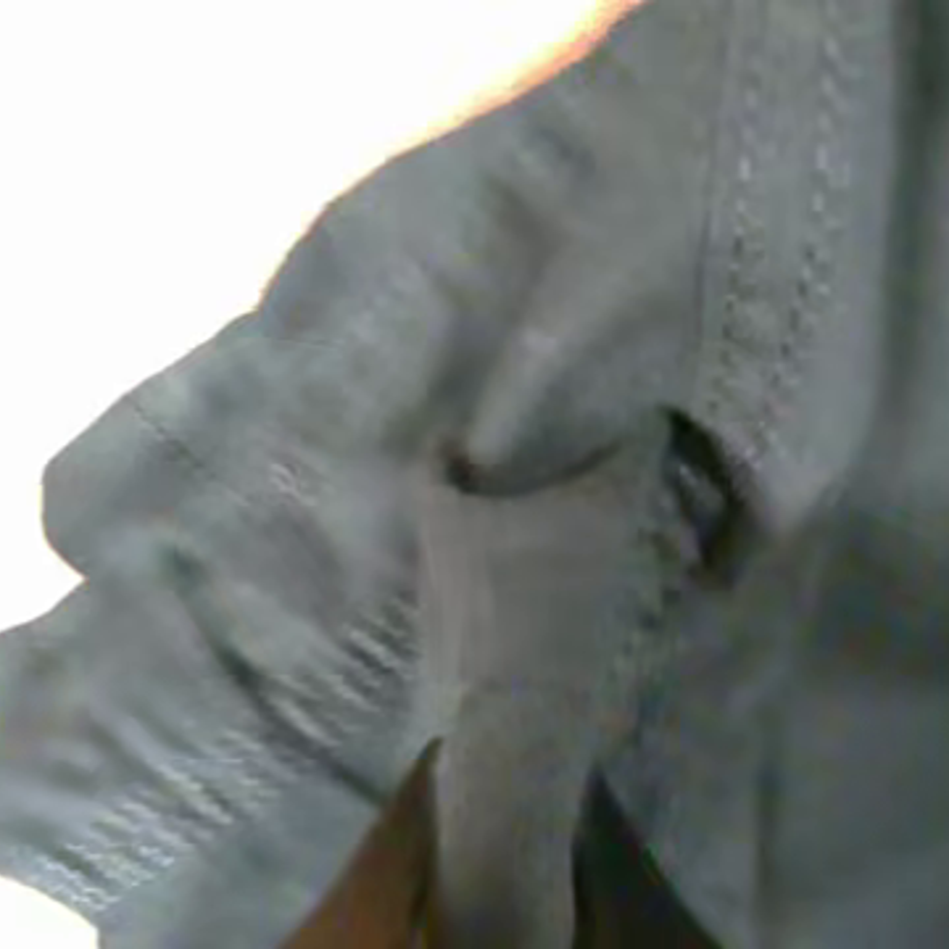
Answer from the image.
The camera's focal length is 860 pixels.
gripper pushed 5 inches where it points... still short of the dark fabric seen at (929,241)?
a. No
b. Yes
Answer: a.
Do you need to move left to be aligned with the dark fabric seen at (929,241)?
a. No
b. Yes
Answer: a.
Looking at the wrist camera feed, what's the up/down separation between the dark fabric seen at (929,241) and the gripper's pointing line?
a. down 2 inches
b. up 2 inches
Answer: b.
